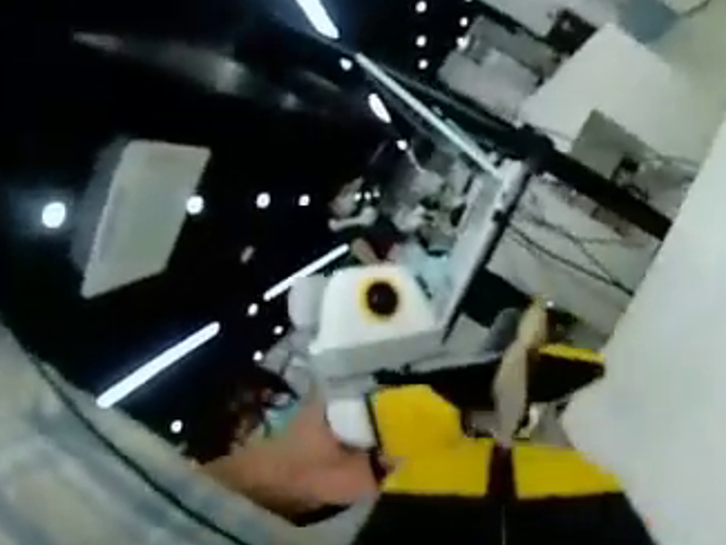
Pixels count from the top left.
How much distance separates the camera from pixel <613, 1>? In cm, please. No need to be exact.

It's roughly 320 centimetres from the lens.

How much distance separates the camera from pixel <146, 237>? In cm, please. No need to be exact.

Around 279 centimetres.

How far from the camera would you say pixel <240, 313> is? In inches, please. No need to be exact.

Roughly 209 inches.

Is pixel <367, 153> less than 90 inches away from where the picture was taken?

Nope

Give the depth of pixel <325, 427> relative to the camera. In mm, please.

Depth: 284 millimetres.

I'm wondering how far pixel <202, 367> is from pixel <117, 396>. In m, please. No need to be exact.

roughly 1.44 metres

